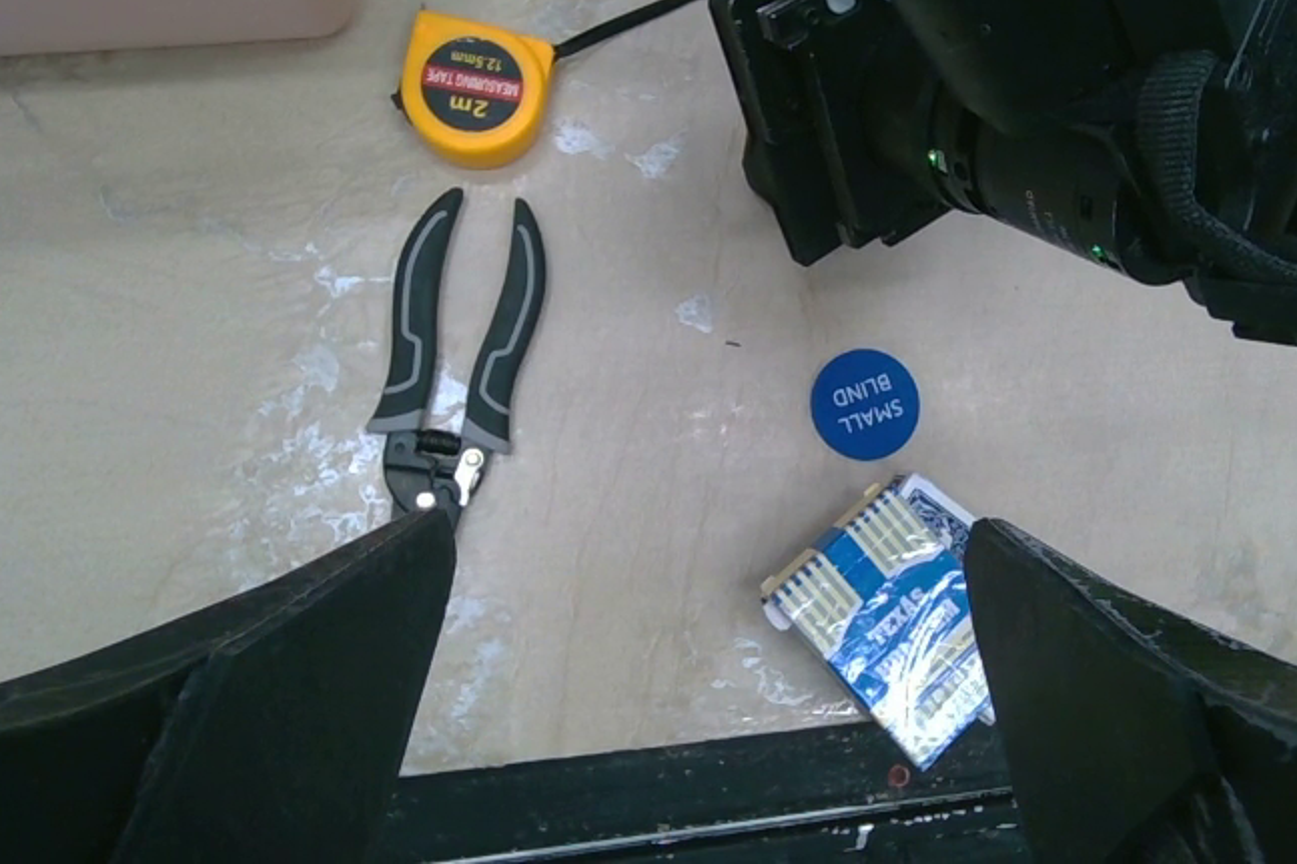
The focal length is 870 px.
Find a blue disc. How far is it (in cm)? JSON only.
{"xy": [867, 407], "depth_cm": 38.2}
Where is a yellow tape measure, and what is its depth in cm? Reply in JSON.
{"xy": [472, 97], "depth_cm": 34.8}
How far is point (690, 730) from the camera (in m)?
0.36
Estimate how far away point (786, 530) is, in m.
0.37
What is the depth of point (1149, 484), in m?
0.40
